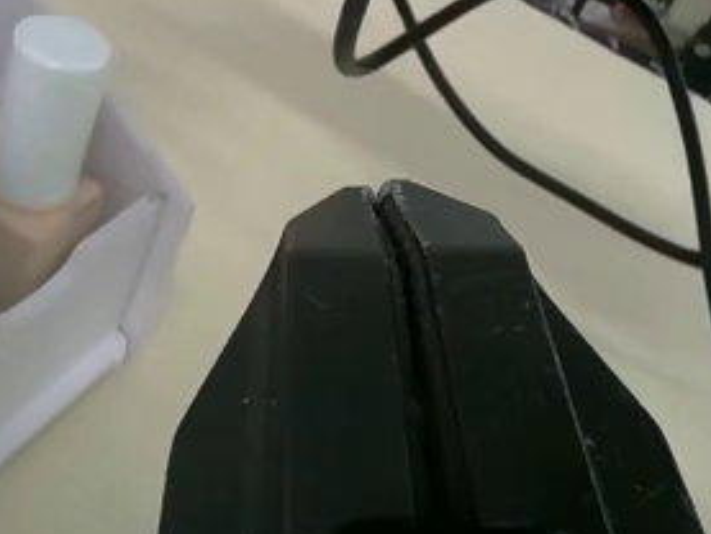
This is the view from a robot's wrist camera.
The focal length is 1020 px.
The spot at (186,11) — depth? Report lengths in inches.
approx. 19.7 in
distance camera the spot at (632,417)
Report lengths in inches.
approx. 2.7 in
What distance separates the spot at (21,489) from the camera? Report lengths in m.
approx. 0.278 m
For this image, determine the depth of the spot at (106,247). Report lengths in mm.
approx. 271 mm
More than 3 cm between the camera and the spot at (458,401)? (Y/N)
Y
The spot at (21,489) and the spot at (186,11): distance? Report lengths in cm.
approx. 29.2 cm
